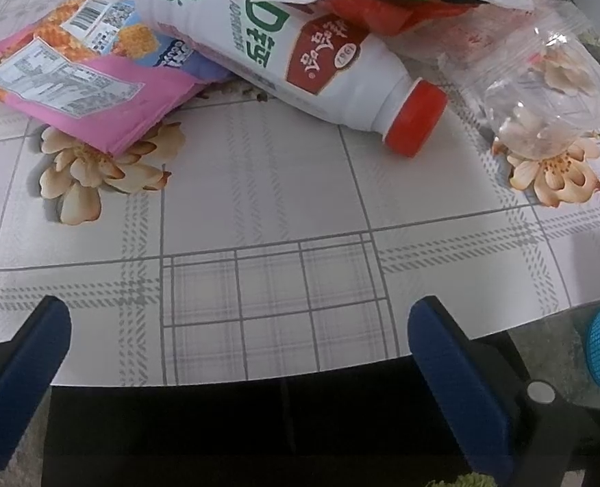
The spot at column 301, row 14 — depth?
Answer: Approximately 19.1 cm
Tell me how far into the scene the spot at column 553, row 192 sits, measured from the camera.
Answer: Approximately 21.6 cm
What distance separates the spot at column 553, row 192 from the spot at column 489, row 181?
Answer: Approximately 4.5 cm
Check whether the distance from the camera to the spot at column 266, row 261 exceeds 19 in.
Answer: No
